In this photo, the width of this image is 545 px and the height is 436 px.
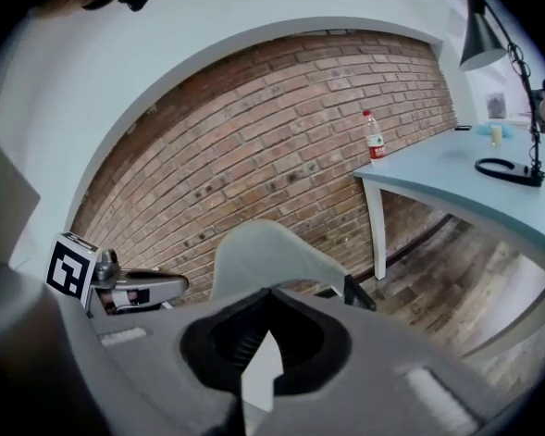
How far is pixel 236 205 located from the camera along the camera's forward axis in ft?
1.973

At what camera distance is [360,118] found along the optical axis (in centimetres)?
49.7

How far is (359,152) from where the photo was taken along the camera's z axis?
0.552 meters

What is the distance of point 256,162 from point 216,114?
0.260m

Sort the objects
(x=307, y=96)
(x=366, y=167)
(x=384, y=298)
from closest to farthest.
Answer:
(x=307, y=96)
(x=366, y=167)
(x=384, y=298)

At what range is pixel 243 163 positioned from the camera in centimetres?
54.4

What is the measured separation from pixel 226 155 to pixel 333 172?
0.463 meters

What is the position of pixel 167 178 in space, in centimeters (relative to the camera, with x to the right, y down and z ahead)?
(-47.9, -18.4, 53.4)

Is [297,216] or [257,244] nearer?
[257,244]

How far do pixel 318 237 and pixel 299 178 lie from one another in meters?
0.311

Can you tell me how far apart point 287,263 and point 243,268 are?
0.161 m

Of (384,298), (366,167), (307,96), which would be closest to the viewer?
(307,96)

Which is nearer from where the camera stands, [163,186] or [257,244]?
[257,244]

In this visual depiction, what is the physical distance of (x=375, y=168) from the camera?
0.494 meters

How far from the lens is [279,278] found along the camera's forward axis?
0.506 meters

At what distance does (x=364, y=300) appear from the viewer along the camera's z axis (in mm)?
247

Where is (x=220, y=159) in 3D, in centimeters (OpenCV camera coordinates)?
(-21.1, -24.1, 53.1)

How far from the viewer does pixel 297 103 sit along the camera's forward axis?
47.3 centimetres

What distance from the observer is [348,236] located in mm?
698

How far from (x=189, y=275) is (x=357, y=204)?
1012mm

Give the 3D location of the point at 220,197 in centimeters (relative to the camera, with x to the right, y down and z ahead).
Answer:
(-22.6, -9.0, 58.5)

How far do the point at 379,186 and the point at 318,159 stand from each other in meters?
0.274

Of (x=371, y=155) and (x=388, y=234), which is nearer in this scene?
(x=371, y=155)
